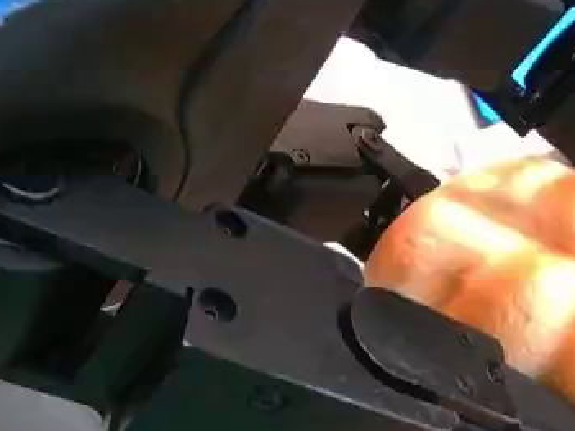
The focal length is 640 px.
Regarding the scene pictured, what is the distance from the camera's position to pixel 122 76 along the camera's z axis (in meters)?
0.064

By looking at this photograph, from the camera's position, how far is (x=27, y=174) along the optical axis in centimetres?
6.3

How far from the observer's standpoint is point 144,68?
0.212ft

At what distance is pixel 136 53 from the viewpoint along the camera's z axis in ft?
0.205

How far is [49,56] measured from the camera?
57mm

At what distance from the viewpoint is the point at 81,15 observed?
0.057m
